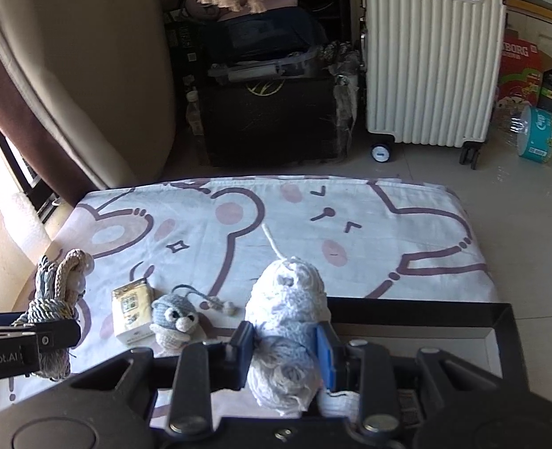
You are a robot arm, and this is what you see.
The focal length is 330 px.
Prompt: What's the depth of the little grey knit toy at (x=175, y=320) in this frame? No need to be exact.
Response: roughly 32 centimetres

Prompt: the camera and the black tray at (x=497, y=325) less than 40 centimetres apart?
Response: yes

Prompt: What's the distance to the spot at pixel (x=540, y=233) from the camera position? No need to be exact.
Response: roughly 61 centimetres

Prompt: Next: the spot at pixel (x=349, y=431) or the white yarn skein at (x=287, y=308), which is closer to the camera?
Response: the spot at pixel (x=349, y=431)

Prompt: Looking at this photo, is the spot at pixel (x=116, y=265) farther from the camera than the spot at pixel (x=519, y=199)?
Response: no

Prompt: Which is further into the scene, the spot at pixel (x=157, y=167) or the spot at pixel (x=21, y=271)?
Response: the spot at pixel (x=157, y=167)

